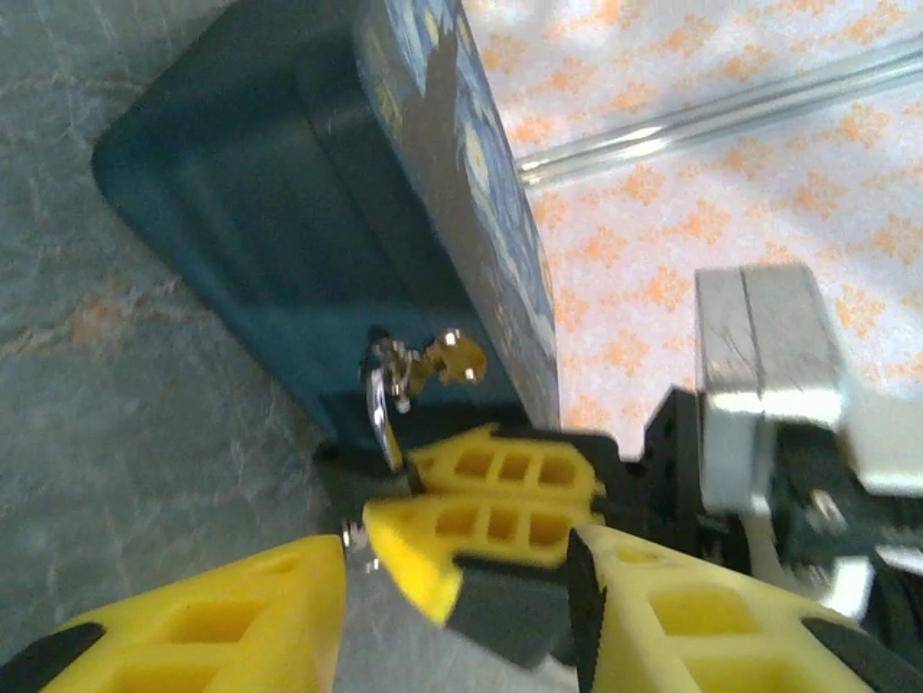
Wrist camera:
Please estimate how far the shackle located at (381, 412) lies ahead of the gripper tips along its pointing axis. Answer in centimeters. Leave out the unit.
5.8
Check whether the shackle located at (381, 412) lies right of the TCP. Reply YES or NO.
NO.
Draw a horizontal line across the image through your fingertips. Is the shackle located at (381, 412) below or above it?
Above.
